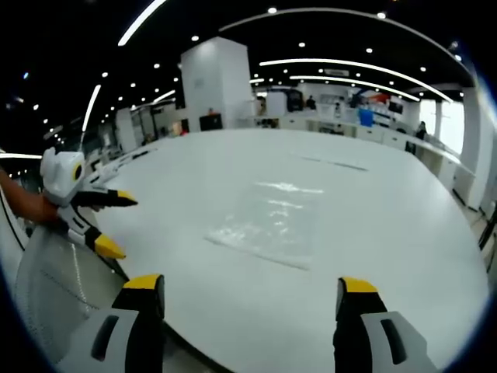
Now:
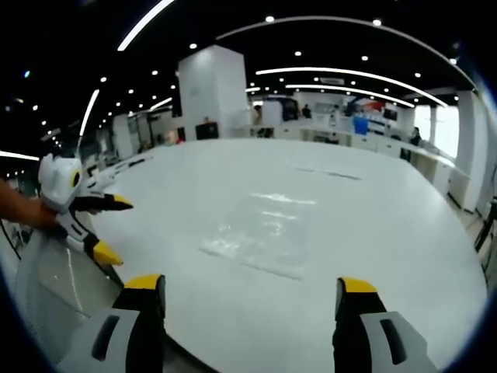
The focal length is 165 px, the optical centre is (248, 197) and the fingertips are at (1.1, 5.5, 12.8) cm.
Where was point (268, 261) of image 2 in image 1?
[274, 251]
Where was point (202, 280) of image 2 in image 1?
[206, 270]
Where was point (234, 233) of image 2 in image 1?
[240, 223]
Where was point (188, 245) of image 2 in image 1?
[192, 235]
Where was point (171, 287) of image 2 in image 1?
[174, 278]
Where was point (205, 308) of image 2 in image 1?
[209, 299]
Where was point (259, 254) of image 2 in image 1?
[265, 244]
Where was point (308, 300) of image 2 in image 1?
[314, 291]
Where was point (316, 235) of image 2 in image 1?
[323, 224]
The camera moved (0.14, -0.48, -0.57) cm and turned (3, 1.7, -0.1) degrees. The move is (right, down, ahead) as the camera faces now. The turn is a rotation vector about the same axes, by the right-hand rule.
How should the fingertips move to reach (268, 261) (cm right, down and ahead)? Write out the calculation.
Match in image 1: (274, 251)
Lens distortion: small
Corrected for the turn = (274, 251) rotated by (-3, -1.7, 0.1) degrees = (269, 261)
Parallax in x = 269 - 268 = 1 px, too small to triangulate
Estimated depth: about 22.8 cm
Right of the camera: about 3.0 cm
Down from the camera: about 9.3 cm
Offset = (right, down, depth) - fingertips = (3.0, 9.3, 22.8) - (1.1, 5.5, 12.8) = (1.9, 3.8, 10.0) cm
Would the fingertips close on that exact spot? no
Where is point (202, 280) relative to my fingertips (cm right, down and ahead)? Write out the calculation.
Match in image 1: (206, 270)
Lens distortion: too large to triangulate
Estimated depth: about 20.2 cm
Right of the camera: about -6.4 cm
Down from the camera: about 11.4 cm
Offset = (right, down, depth) - fingertips = (-6.4, 11.4, 20.2) - (1.1, 5.5, 12.8) = (-7.5, 5.9, 7.4) cm
Would the fingertips close on that exact spot? no
